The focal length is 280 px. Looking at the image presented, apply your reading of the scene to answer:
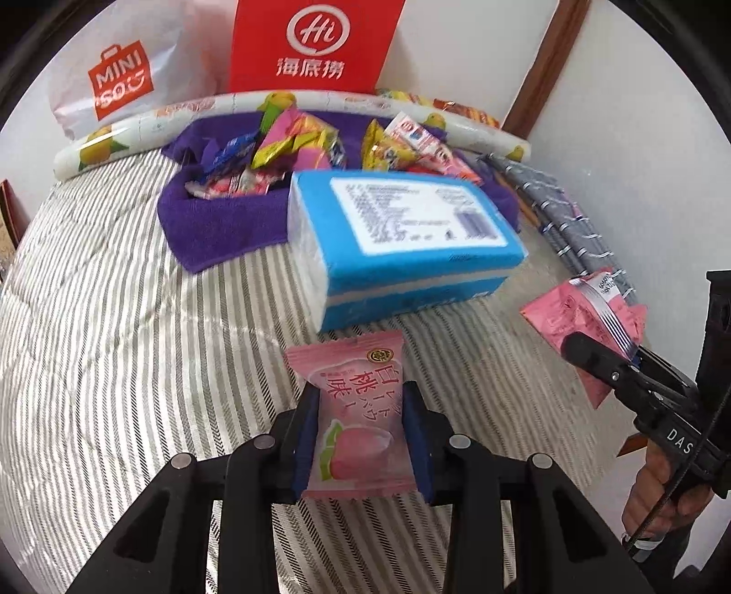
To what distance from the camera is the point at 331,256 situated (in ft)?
0.415

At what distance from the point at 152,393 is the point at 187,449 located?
0.124 feet

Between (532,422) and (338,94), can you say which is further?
(338,94)

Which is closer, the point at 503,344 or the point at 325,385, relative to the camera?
the point at 325,385

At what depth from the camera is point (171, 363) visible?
13.2cm

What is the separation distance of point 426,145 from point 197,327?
0.276 metres

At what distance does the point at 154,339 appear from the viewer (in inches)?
5.36

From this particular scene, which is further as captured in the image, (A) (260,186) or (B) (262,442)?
(A) (260,186)

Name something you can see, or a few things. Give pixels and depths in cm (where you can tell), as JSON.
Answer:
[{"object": "printed roll", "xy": [192, 114], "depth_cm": 22.2}, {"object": "pale pink peach candy", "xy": [354, 411], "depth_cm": 10.4}, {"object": "blue tissue pack", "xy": [406, 238], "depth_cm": 14.3}, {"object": "red paper bag", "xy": [315, 46]}, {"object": "white shopping bag", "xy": [123, 77]}, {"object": "purple towel", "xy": [219, 219], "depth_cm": 15.8}]

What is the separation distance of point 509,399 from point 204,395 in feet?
0.641

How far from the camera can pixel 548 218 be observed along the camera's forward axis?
0.313 meters

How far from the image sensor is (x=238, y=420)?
128 mm

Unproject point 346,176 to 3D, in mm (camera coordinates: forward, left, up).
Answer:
(161, 9, 89)

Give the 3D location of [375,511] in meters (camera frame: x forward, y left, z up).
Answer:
(0.120, -0.008, -0.100)

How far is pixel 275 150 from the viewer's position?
184 millimetres

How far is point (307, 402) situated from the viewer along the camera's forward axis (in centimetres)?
10.0

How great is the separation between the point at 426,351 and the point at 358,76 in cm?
40.4

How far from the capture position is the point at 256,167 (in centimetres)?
18.8
